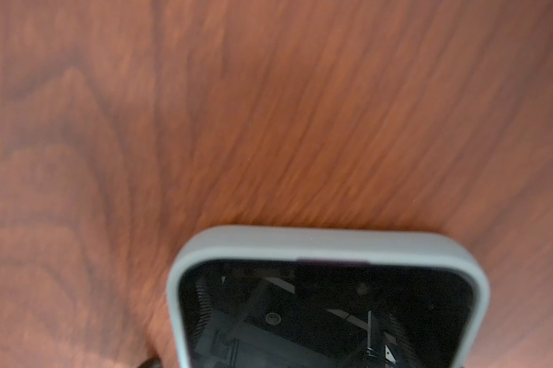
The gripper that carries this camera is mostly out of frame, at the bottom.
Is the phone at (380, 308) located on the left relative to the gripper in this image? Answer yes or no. no
